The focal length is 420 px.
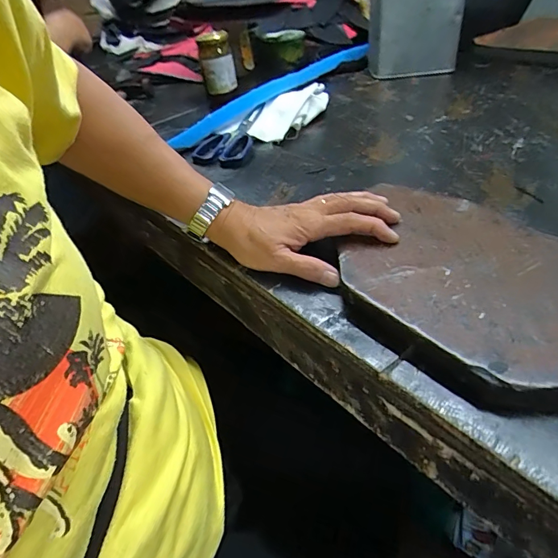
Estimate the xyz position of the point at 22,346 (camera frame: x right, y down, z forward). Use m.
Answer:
(-0.099, 0.026, 0.163)

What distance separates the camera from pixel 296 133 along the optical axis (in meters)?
0.656

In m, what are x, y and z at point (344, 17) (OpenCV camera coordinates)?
(0.166, -0.659, 1.044)

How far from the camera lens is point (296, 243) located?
0.379m

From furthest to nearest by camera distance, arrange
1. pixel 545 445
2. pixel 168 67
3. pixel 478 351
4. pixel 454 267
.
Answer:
1. pixel 168 67
2. pixel 454 267
3. pixel 478 351
4. pixel 545 445

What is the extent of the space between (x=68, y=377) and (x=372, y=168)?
439 mm

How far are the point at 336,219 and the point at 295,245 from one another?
4.4 centimetres

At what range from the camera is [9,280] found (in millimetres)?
163

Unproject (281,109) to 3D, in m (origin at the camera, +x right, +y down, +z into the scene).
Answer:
(0.005, -0.268, 0.657)

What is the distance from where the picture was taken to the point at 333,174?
521mm

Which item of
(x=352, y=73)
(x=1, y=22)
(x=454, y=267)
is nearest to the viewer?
(x=1, y=22)

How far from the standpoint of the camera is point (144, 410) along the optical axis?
0.950 ft

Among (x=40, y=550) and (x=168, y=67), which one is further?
(x=168, y=67)

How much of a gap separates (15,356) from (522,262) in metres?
0.345

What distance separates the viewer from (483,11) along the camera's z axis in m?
0.730

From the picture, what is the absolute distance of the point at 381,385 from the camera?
30.2 cm

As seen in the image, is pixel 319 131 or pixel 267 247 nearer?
pixel 267 247

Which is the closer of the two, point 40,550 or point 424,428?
point 40,550

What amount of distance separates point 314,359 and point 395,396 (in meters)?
0.082

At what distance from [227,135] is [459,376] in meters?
0.508

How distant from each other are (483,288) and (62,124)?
323 millimetres

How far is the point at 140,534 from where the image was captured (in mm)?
251

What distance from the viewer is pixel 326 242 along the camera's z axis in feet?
1.242
